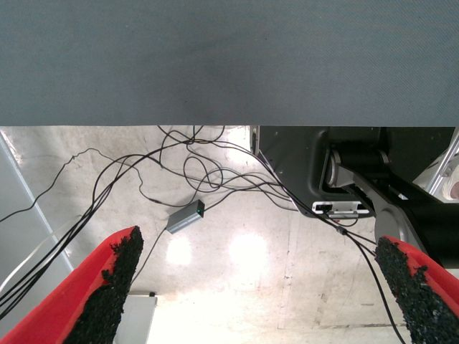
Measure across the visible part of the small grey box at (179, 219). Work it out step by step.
Physical span ≈ 22.8 cm
Edges: (165, 228), (204, 205)
Span in the image = √((204 − 165)² + (228 − 205)²) = 45 px
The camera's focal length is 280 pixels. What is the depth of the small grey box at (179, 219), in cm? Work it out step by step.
Distance = focal length × physical span ÷ span in the image = 280 × 22.8 ÷ 45 = 141.9 cm
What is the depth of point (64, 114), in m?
0.216
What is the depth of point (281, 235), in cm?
158.6
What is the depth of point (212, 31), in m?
0.182
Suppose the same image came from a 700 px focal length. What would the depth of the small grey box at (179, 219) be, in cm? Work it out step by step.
Distance = focal length × physical span ÷ span in the image = 700 × 22.8 ÷ 45 = 354.7 cm
